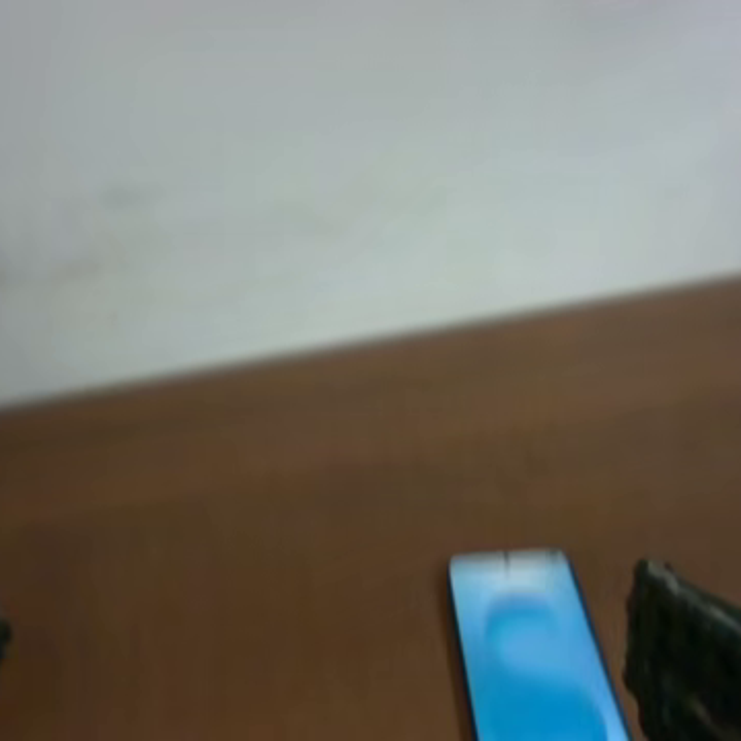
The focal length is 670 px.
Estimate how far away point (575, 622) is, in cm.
37.8
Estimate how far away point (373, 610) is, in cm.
40.5
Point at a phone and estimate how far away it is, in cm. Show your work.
Pixel: (536, 676)
Edge pixels: (463, 661), (593, 639)
Apparent span = sqrt((593 - 463)^2 + (661 - 639)^2) = 132 px
True span ≈ 7.3 cm
Depth = focal length * true span / apparent span = 670 * 7.3 / 132 = 37.1 cm
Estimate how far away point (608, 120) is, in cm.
53.5
